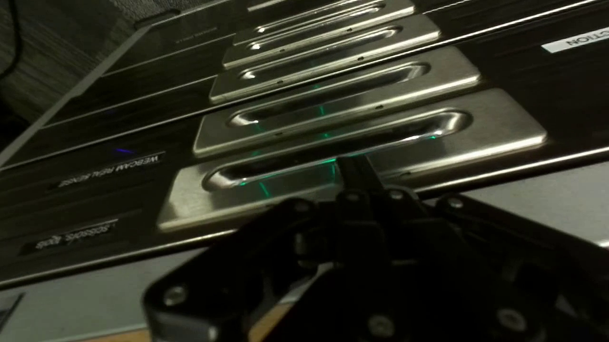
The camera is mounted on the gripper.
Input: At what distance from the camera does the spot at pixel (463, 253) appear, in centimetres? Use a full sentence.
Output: In camera coordinates, the spot at pixel (463, 253) has a depth of 9.2 cm.
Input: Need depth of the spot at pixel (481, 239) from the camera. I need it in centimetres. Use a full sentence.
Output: Along the camera's viewing axis, the spot at pixel (481, 239) is 11.6 cm out.
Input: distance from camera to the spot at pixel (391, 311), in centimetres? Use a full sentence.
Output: Measured from the camera, the spot at pixel (391, 311) is 7.3 cm away.
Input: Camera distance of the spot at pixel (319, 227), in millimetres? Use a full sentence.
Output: The z-distance from the camera to the spot at pixel (319, 227) is 122 mm.
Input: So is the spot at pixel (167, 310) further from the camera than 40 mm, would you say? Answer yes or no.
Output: yes
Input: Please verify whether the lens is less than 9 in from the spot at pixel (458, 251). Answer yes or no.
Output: yes
